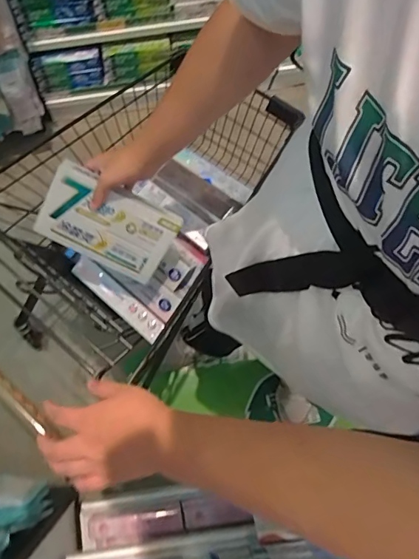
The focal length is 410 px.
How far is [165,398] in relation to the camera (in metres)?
1.339

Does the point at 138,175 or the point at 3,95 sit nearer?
the point at 138,175

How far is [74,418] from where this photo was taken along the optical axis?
44.8cm

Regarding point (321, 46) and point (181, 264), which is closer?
point (321, 46)

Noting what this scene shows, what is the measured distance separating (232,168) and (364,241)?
823 mm

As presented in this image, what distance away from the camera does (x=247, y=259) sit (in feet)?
1.633

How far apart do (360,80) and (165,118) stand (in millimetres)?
327

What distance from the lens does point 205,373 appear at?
53.98 inches

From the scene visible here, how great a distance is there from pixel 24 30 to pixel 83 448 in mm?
1299

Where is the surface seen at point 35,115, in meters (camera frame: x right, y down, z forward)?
(-0.593, -0.562, 1.274)

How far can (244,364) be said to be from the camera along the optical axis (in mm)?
1402

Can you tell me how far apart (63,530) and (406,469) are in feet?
3.299

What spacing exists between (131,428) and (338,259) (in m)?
0.252

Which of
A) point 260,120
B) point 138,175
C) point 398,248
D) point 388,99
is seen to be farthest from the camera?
point 260,120

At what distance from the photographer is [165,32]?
51.94 inches

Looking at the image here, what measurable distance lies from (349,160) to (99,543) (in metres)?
1.114

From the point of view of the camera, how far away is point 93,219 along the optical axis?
2.150 ft

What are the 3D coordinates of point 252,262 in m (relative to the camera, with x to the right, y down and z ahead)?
(0.042, -0.023, 0.488)

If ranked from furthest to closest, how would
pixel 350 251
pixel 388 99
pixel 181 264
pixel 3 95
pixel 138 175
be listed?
1. pixel 3 95
2. pixel 181 264
3. pixel 138 175
4. pixel 350 251
5. pixel 388 99

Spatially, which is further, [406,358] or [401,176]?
[406,358]

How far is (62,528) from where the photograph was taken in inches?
41.01

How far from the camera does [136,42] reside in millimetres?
1315

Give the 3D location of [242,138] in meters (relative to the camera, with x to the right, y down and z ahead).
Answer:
(0.071, -0.344, 0.998)
